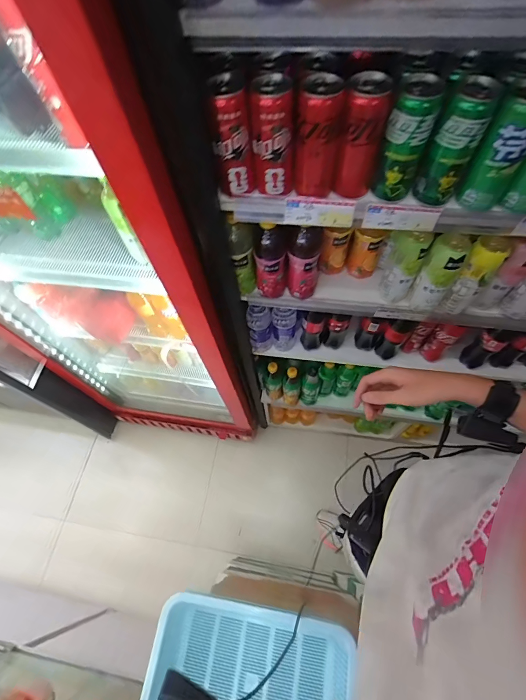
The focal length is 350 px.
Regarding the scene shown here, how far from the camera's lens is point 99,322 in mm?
913

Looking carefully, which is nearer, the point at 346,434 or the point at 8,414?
the point at 346,434

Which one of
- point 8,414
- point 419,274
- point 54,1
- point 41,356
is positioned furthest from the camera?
point 8,414

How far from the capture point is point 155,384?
141.2cm

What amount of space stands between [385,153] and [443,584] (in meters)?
0.503

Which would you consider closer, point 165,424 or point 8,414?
point 165,424

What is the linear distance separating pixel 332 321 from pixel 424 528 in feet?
1.700

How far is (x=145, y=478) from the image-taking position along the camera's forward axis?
174.7 cm

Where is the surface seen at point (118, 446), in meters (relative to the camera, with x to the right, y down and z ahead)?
(-0.708, 0.475, 1.705)

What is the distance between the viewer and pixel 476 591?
0.910ft

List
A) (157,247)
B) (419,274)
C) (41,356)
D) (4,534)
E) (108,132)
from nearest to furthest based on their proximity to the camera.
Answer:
(108,132), (157,247), (419,274), (41,356), (4,534)

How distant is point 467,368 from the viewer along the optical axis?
3.098 feet

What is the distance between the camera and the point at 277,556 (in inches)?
59.06

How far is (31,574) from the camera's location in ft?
4.445

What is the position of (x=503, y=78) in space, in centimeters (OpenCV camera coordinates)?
(28.3, -32.0, 40.9)

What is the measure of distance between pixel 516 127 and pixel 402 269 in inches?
10.42

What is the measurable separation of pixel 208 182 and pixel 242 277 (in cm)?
22.4

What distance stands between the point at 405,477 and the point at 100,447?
4.973 feet

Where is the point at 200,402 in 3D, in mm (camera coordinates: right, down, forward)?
(-262, 222, 1455)

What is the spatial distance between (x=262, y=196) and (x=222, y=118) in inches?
4.84

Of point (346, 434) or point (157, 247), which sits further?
point (346, 434)

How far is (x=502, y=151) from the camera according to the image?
0.426 metres

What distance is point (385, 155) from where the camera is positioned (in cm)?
46.8
